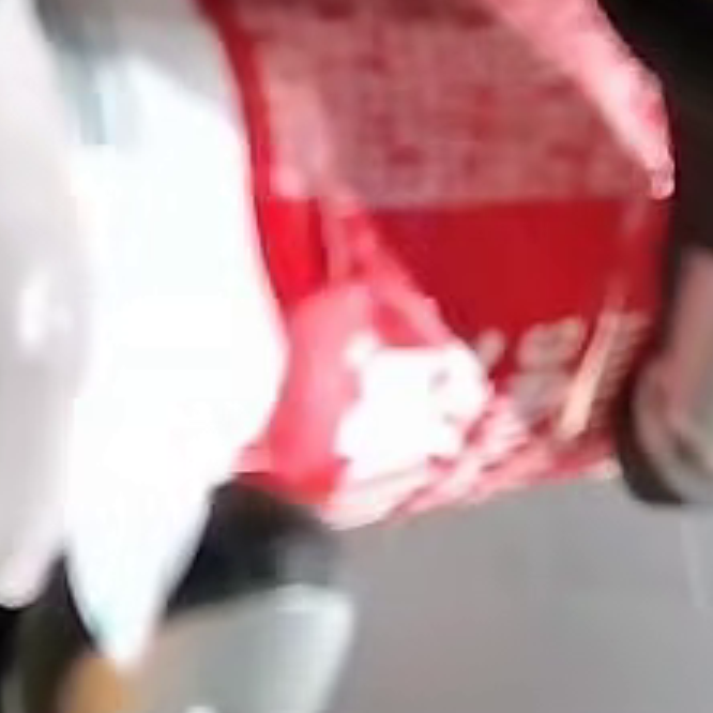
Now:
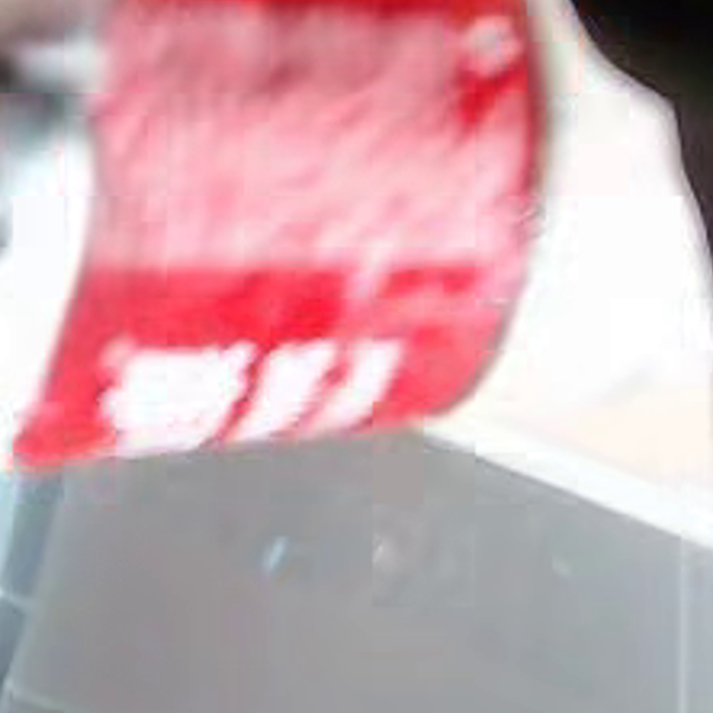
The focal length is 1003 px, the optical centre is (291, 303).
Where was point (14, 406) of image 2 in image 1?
moved
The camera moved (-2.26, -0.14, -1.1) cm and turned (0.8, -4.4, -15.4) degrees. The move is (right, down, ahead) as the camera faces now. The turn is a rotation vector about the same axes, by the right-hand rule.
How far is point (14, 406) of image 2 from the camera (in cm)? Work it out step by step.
Match in image 1: it moved, so can't triangulate
Depth by eye ≈ 9.7 cm
